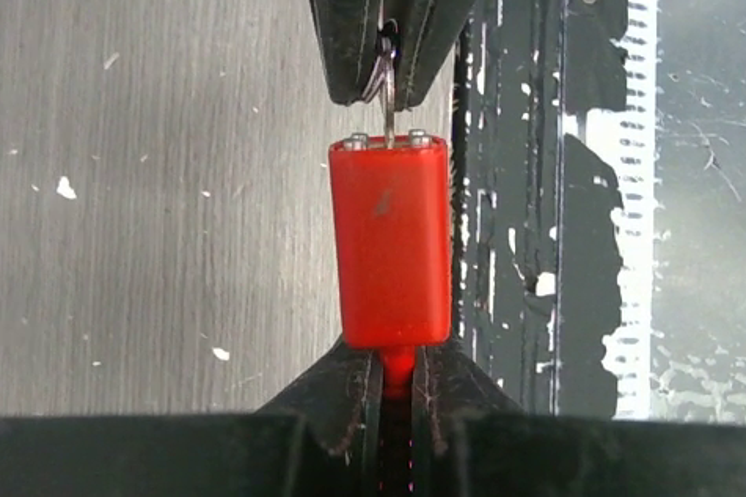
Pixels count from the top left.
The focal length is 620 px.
To fit around the red lock, the fingers should spread 1.7 centimeters.
The photo places the red lock at a depth of 8.9 centimeters.
